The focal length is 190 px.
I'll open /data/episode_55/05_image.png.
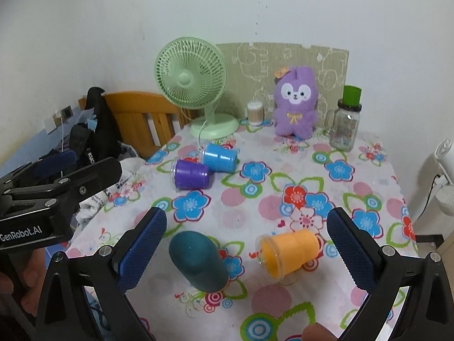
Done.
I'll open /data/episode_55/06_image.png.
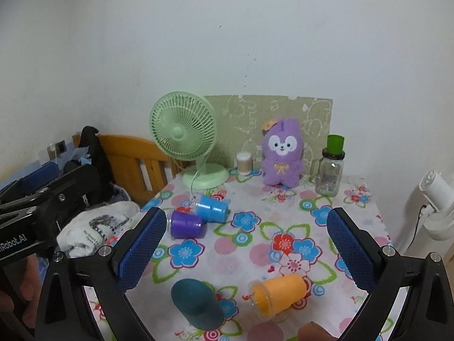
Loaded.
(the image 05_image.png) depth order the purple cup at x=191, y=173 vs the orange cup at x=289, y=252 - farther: the purple cup
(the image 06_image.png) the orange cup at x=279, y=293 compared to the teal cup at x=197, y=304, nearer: the teal cup
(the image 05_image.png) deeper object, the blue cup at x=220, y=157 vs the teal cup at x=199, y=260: the blue cup
